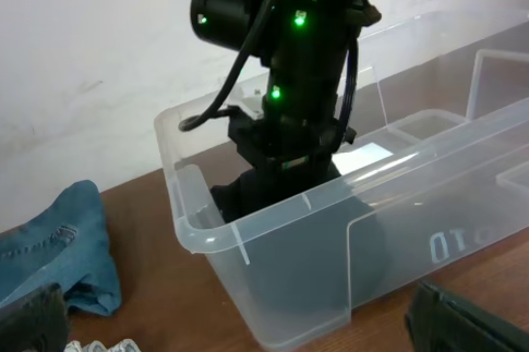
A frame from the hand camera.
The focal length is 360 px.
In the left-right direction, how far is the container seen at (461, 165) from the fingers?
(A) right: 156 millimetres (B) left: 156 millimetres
A
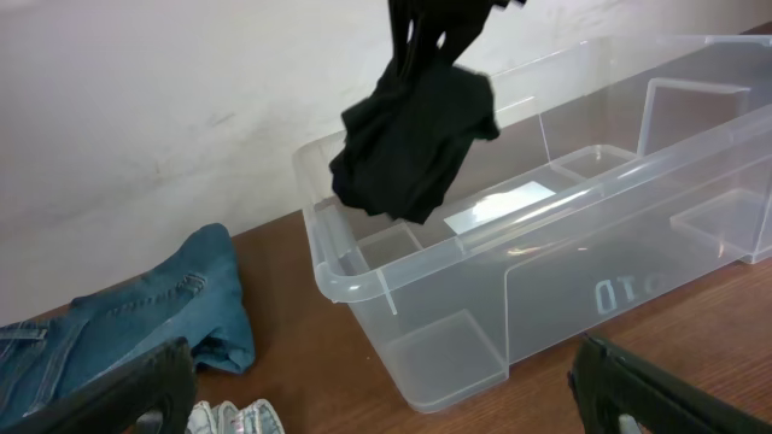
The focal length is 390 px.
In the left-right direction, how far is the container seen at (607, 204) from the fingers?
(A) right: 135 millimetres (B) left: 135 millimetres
A
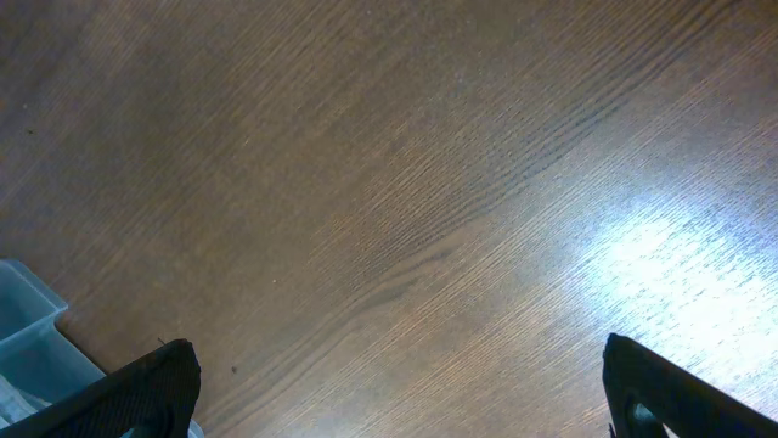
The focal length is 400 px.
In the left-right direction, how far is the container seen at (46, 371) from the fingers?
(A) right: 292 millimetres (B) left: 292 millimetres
B
